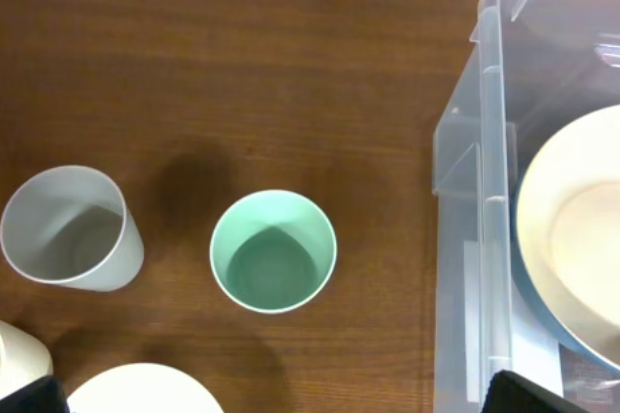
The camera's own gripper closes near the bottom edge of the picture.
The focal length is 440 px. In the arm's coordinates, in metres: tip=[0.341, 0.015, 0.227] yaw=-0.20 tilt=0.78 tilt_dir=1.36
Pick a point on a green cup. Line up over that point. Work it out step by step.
Green cup: pixel (273, 246)
Spot straight below the gripper: (275, 392)
Error right in the picture ≈ -0.004 m
Error up in the picture ≈ 0.109 m
Picture right, in the arm's axes = (cos(yaw), sin(yaw)) = (cos(-0.20), sin(-0.20)) = (0.980, -0.199)
Picture up, in the arm's axes = (-sin(yaw), cos(yaw)) = (0.199, 0.980)
Move = error right * picture right + error up * picture up = -0.004 * (0.980, -0.199) + 0.109 * (0.199, 0.980) = (0.018, 0.108) m
Goal = tip + move = (0.341, 0.015) + (0.018, 0.108) = (0.359, 0.123) m
Length of the move = sqrt(0.018^2 + 0.108^2) = 0.109 m
Lined up before the move (within 0.02 m)? 0.109 >= 0.02, so no
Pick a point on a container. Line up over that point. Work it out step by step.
Container: pixel (572, 58)
Spot straight below the gripper: (275, 392)
Error right in the picture ≈ 0.203 m
Error up in the picture ≈ 0.222 m
Picture right, in the arm's axes = (cos(yaw), sin(yaw)) = (cos(-0.20), sin(-0.20)) = (0.980, -0.199)
Picture up, in the arm's axes = (-sin(yaw), cos(yaw)) = (0.199, 0.980)
Move = error right * picture right + error up * picture up = 0.203 * (0.980, -0.199) + 0.222 * (0.199, 0.980) = (0.243, 0.177) m
Goal = tip + move = (0.341, 0.015) + (0.243, 0.177) = (0.584, 0.192) m
Length of the move = sqrt(0.243^2 + 0.177^2) = 0.301 m
Lined up before the move (within 0.02 m)? 0.301 >= 0.02, so no
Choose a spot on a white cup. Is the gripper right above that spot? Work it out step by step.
White cup: pixel (70, 237)
Spot straight below the gripper: (275, 392)
Error right in the picture ≈ -0.159 m
Error up in the picture ≈ 0.111 m
Picture right, in the arm's axes = (cos(yaw), sin(yaw)) = (cos(-0.20), sin(-0.20)) = (0.980, -0.199)
Picture up, in the arm's axes = (-sin(yaw), cos(yaw)) = (0.199, 0.980)
Move = error right * picture right + error up * picture up = -0.159 * (0.980, -0.199) + 0.111 * (0.199, 0.980) = (-0.134, 0.140) m
Goal = tip + move = (0.341, 0.015) + (-0.134, 0.140) = (0.207, 0.155) m
Length of the move = sqrt((-0.134)^2 + 0.140^2) = 0.194 m
Lined up (within 0.02 m)? 0.194 >= 0.02, so no
